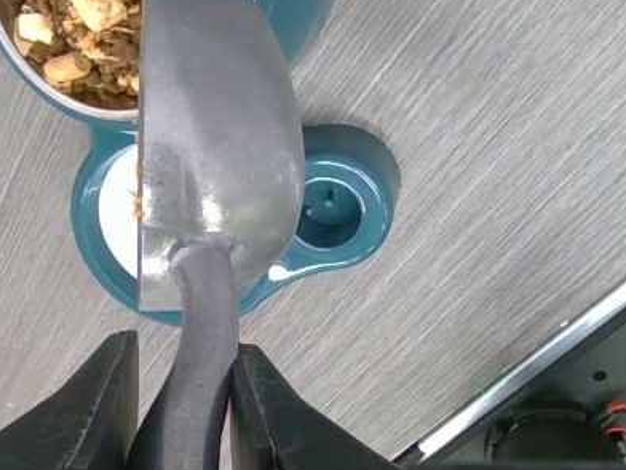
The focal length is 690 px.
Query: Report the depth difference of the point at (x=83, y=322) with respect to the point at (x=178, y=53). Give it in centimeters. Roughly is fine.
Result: 27
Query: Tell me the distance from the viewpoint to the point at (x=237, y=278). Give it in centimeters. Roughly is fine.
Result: 16
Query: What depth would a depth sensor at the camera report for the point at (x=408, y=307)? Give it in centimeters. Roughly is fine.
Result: 38
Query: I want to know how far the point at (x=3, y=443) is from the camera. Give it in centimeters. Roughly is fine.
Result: 8
